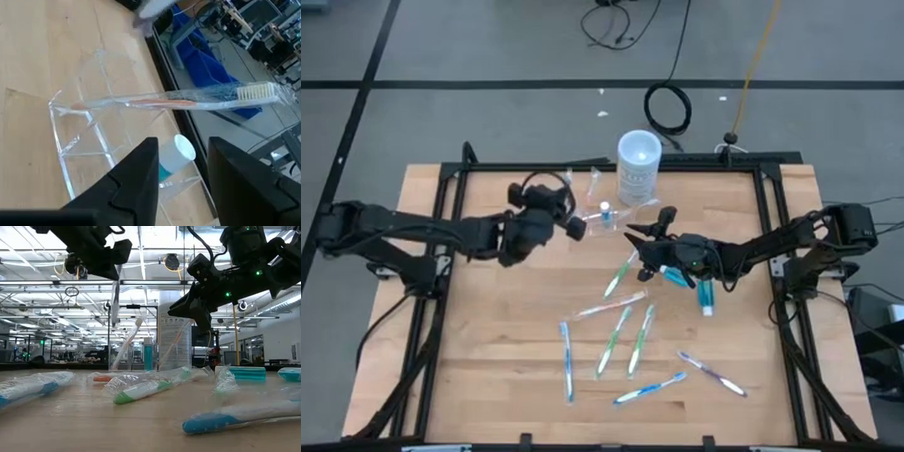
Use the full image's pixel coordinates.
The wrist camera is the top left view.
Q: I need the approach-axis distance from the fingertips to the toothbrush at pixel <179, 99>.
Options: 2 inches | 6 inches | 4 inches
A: 6 inches
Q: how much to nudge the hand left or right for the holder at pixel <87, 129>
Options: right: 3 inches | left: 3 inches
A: left: 3 inches
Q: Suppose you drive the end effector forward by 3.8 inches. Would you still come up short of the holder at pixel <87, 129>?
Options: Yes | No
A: Yes
